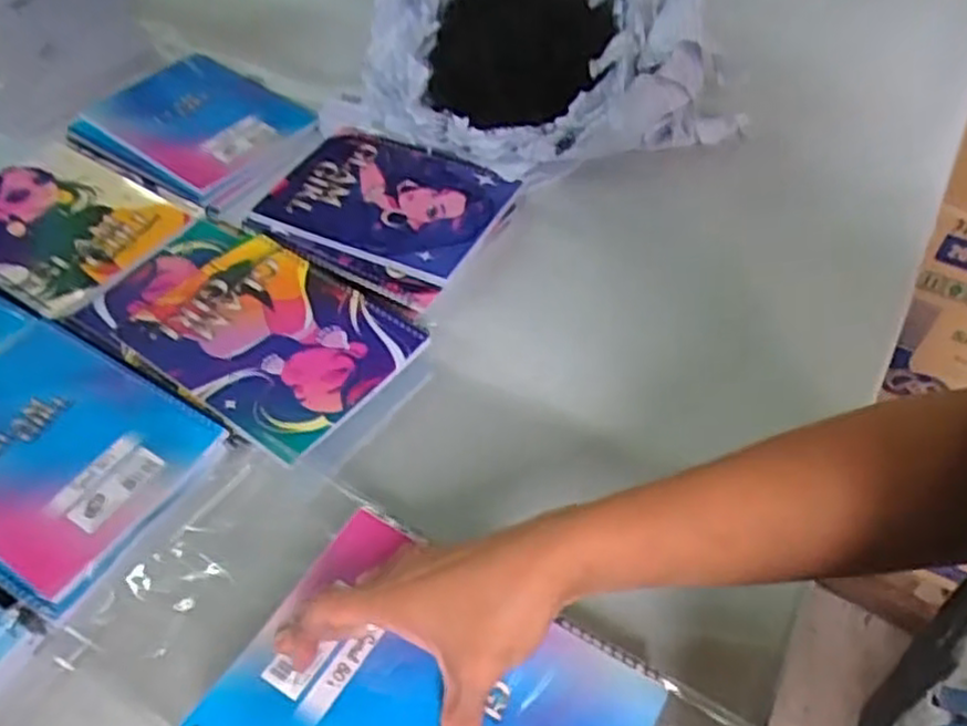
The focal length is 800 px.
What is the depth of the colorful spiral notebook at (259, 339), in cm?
62.0
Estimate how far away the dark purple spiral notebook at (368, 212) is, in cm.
70.0
